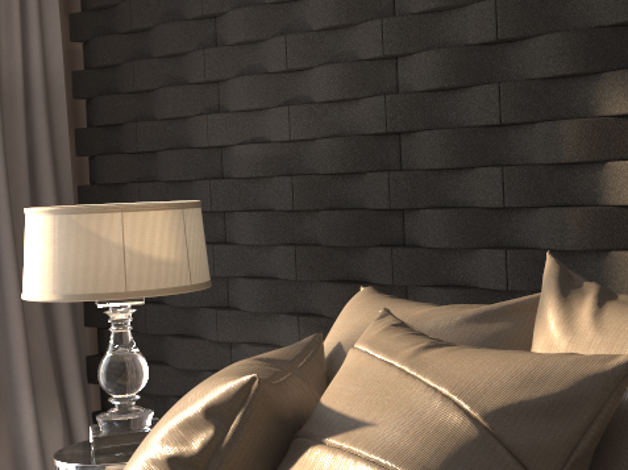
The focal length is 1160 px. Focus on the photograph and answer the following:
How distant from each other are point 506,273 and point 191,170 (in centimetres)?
134

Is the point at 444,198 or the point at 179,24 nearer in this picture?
the point at 444,198

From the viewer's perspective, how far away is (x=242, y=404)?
1816 mm

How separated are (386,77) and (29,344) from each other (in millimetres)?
1762

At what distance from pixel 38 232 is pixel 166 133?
0.94 m

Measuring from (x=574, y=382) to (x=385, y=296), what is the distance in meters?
0.85

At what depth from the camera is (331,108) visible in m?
3.24

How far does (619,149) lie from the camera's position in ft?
8.14

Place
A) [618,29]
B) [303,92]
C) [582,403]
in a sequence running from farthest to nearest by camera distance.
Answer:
[303,92]
[618,29]
[582,403]

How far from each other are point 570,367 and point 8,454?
2.92m

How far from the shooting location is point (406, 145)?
303 cm

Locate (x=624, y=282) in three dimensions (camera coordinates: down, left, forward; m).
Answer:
(0.11, -0.67, 2.47)

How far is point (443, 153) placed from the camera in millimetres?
2864

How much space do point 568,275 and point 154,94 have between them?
7.08 ft

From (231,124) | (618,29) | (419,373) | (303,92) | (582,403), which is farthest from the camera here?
(231,124)

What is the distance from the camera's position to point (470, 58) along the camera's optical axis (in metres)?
2.80

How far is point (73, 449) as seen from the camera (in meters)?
3.19

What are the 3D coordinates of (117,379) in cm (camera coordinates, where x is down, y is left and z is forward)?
(37, 49, 311)

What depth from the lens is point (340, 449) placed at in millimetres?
1711

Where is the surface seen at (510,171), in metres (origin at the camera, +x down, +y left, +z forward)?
(-0.15, -0.46, 2.70)

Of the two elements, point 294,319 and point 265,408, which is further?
point 294,319

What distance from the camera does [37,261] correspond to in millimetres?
3008
